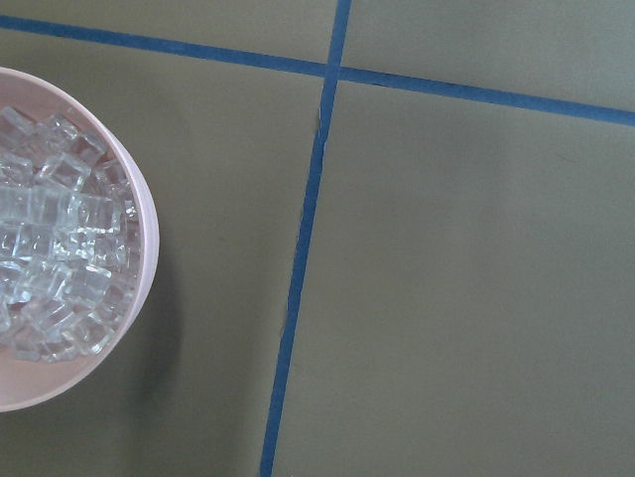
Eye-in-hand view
Query: Please report the distance between the lens and pixel x=26, y=171. (in cm)
Result: 31.3 cm
Query: Depth to pixel x=335, y=346, please. (in cm)
Result: 35.5 cm
Query: Can you tell how far pixel x=277, y=205 is from the camera? (in cm)
Result: 35.3 cm
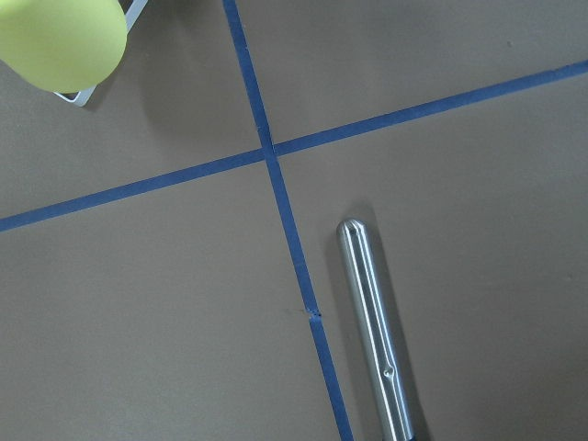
Query: Please report the distance between the lens and pixel x=260, y=159. (in cm)
Result: 34.3 cm
Query: Depth to pixel x=169, y=405, please. (in cm)
Result: 35.0 cm
Query: Can you tell how far pixel x=38, y=19 is from the camera? (in cm)
Result: 20.9 cm
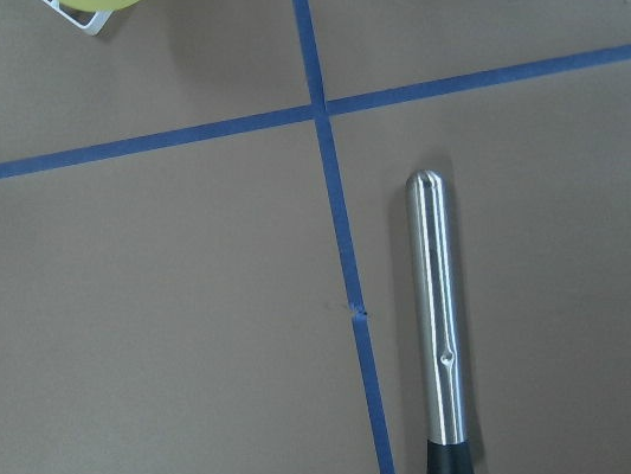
Query: Please report the distance between the lens and pixel x=113, y=251. (in cm)
Result: 36.0 cm
Query: Depth to pixel x=545, y=231, please. (in cm)
Result: 36.9 cm
Query: Can you tell how far pixel x=85, y=420 is from the camera? (in cm)
Result: 36.4 cm
